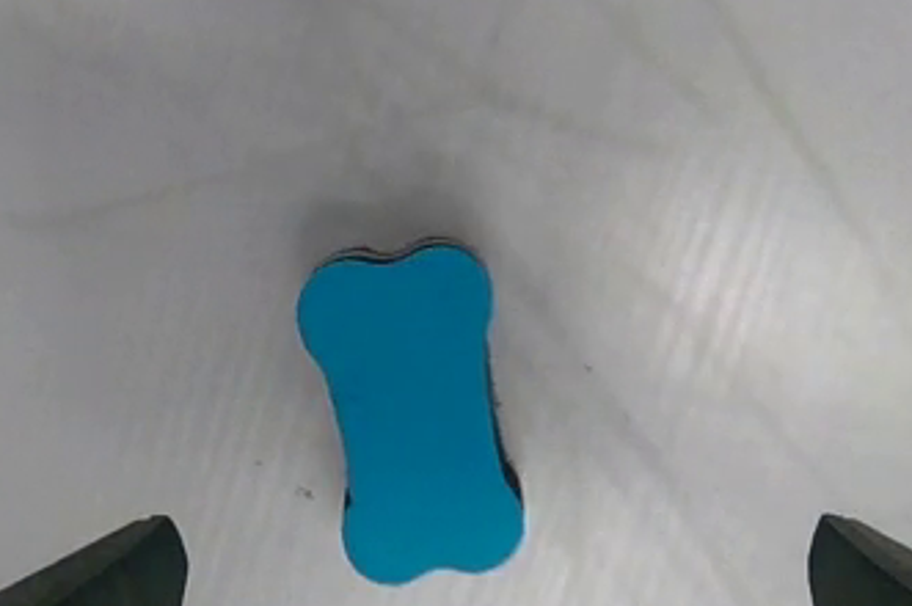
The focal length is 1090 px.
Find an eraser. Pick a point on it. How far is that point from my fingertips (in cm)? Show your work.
Where the fingertips would meet: at (492, 541), depth ≈ 14.9 cm
Eraser: at (411, 420), depth ≈ 22.8 cm
Forward = object depth − fingertip depth = 22.8 − 14.9 = 7.9 cm
Right of the fingertips ≈ -1.8 cm
Down from the fingertips ≈ -1.6 cm
Distance = √(forward² + right² + down²) = √(7.9² + (-1.8)² + (-1.6)²) = 8.3 cm
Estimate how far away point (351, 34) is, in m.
0.222
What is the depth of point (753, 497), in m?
0.257
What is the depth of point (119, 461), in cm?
24.6
